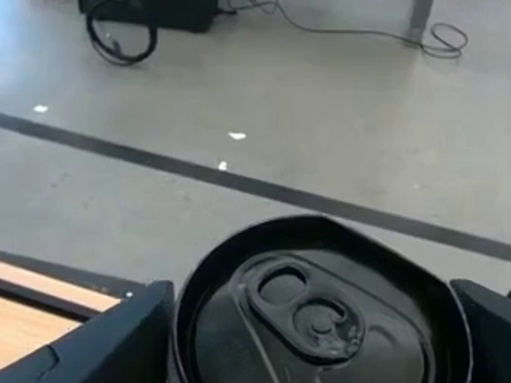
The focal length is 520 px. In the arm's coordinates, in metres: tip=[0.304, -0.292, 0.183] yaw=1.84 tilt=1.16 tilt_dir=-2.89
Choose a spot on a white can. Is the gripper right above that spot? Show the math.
White can: pixel (318, 318)
Where the gripper would land: (319, 298)
Error right in the picture ~ -0.002 m
Error up in the picture ~ -0.011 m
Picture right, in the arm's axes = (cos(yaw), sin(yaw)) = (cos(1.84), sin(1.84)) = (-0.266, 0.964)
Picture up, in the arm's axes = (-sin(yaw), cos(yaw)) = (-0.964, -0.266)
Move = error right * picture right + error up * picture up = -0.002 * (-0.266, 0.964) + (-0.011) * (-0.964, -0.266) = (0.011, 0.001) m
New position = tip + move = (0.304, -0.292) + (0.011, 0.001) = (0.315, -0.291) m
Length of the move = sqrt(0.011**2 + 0.001**2) = 0.011 m
Lined up (within 0.02 m)? 0.011 < 0.02, so yes
